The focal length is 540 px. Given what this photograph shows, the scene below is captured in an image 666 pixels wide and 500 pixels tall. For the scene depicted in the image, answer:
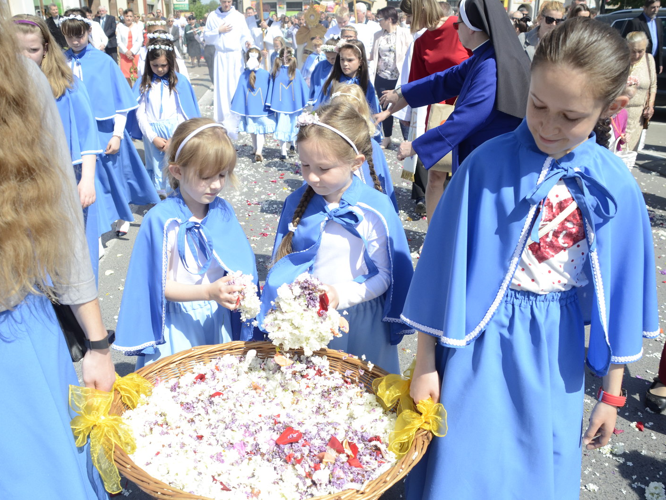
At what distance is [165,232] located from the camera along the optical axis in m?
2.60

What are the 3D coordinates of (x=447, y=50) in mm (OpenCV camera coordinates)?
(1148, -1999, 5433)

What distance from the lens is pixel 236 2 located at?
5454cm

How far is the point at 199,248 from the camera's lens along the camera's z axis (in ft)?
8.92

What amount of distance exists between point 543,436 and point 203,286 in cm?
160

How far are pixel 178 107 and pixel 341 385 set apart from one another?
483 cm

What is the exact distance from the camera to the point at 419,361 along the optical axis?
1946 millimetres

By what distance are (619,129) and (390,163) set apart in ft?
13.0

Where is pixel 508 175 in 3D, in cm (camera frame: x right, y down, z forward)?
(56, -24, 173)

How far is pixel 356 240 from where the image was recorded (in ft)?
8.60

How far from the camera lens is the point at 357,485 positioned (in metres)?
1.88

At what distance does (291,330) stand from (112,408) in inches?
29.0

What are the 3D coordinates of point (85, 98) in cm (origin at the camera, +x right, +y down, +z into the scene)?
(-188, -115, 404)

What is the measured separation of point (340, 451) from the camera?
204 cm

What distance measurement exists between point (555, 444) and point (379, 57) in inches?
356

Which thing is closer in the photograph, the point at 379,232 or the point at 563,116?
the point at 563,116

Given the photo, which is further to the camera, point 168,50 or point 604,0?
point 604,0

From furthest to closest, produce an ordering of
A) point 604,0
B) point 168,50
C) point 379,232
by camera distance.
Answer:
1. point 604,0
2. point 168,50
3. point 379,232

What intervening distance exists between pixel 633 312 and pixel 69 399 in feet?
6.03

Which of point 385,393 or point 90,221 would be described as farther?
point 90,221

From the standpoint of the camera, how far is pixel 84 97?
4029 mm

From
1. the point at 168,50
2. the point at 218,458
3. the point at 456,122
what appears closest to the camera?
the point at 218,458

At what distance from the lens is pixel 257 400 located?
2.34 metres
